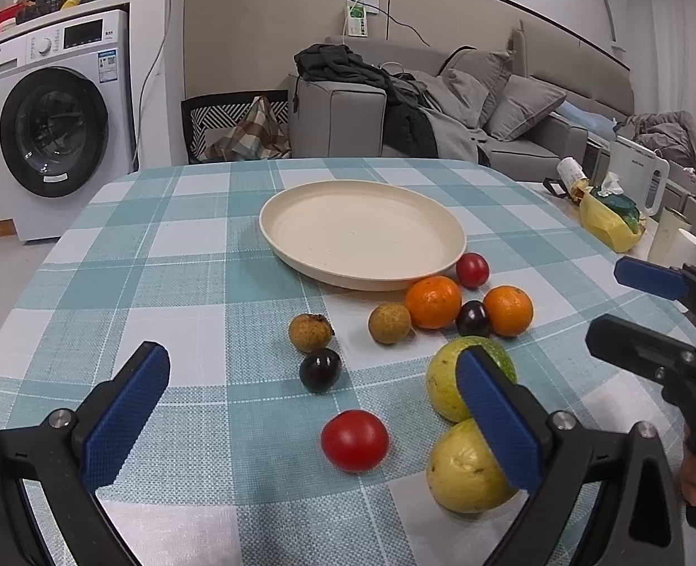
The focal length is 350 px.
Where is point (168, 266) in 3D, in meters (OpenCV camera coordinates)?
(-0.151, -0.012, 0.264)

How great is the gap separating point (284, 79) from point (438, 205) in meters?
1.334

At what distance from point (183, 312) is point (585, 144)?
1799 mm

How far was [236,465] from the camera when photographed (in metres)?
0.145

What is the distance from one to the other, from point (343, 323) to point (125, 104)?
1030mm

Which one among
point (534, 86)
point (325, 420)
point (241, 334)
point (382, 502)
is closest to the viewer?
point (382, 502)

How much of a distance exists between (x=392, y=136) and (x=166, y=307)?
0.954 meters

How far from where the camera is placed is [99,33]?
583 mm

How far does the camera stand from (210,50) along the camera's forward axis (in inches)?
44.45

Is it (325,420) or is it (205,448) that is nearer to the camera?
(205,448)

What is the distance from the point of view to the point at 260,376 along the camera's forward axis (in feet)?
0.629

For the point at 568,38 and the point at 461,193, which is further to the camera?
the point at 568,38

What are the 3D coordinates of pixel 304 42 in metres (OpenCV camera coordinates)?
(-0.169, -1.055, 1.245)

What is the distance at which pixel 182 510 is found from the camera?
119mm

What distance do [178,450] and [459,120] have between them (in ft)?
4.369

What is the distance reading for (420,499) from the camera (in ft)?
0.461

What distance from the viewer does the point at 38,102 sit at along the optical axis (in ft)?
2.029

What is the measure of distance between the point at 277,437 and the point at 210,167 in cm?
43.0

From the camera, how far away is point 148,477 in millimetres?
127

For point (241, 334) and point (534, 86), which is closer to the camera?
point (241, 334)

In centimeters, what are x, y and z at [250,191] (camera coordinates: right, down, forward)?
(-12.1, -11.3, 40.3)

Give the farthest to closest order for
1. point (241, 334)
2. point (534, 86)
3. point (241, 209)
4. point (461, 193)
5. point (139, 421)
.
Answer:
point (534, 86)
point (461, 193)
point (241, 209)
point (241, 334)
point (139, 421)

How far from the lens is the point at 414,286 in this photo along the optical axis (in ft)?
0.778
